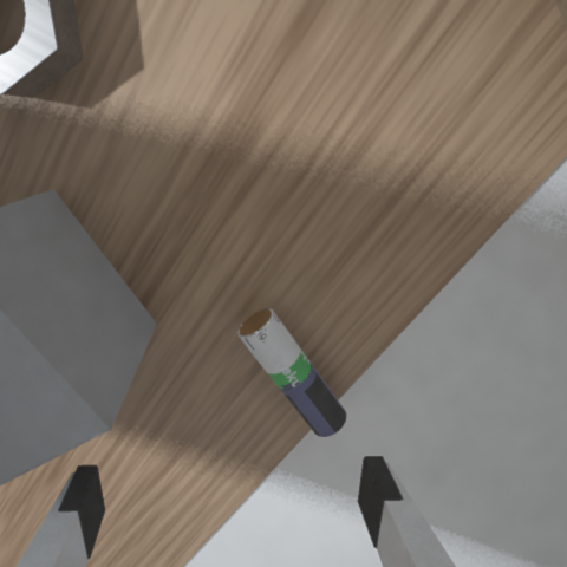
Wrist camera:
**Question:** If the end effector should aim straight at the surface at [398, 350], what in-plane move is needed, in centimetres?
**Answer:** Right: 6.2 cm and up: 2.5 cm

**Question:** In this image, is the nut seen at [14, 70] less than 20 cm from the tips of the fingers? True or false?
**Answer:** True

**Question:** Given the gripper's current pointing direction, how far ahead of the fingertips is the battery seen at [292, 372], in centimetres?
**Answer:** Approx. 2.0 cm

